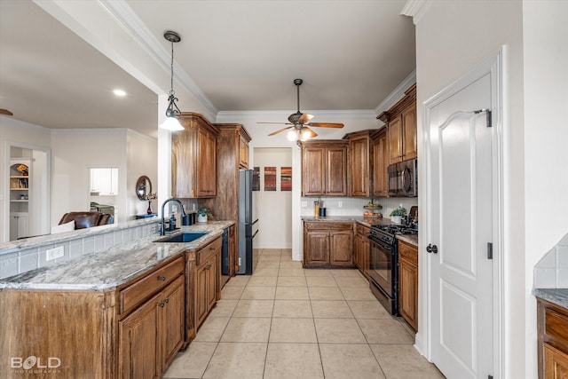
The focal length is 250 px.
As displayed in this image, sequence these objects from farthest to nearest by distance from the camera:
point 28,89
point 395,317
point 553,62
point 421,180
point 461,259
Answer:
1. point 28,89
2. point 395,317
3. point 421,180
4. point 461,259
5. point 553,62

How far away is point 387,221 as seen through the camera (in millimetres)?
4121

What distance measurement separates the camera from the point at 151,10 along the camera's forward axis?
2162 millimetres

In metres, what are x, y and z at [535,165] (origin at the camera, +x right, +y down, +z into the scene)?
(1.20, -0.11, 1.17)

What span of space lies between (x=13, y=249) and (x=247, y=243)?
2.93 metres

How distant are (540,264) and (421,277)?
1.01 m

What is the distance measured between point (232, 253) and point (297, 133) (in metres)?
2.13

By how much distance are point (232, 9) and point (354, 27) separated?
1158mm

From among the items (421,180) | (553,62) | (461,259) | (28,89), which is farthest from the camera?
(28,89)

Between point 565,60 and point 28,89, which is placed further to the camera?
point 28,89

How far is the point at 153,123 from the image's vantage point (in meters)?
5.47

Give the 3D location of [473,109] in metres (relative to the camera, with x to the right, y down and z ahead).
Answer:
(1.14, -0.48, 1.48)

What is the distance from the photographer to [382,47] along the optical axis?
8.92ft

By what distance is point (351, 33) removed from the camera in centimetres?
248

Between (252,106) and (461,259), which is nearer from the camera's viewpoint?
(461,259)

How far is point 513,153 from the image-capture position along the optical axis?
1227mm

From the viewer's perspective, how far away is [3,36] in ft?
7.81

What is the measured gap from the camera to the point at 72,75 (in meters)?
3.18

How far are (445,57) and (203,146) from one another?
9.39 feet

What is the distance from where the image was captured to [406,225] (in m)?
3.27

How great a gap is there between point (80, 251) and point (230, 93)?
120 inches

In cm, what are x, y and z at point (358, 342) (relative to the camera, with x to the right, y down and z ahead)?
(68, 140, 225)

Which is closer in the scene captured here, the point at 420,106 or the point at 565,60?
the point at 565,60
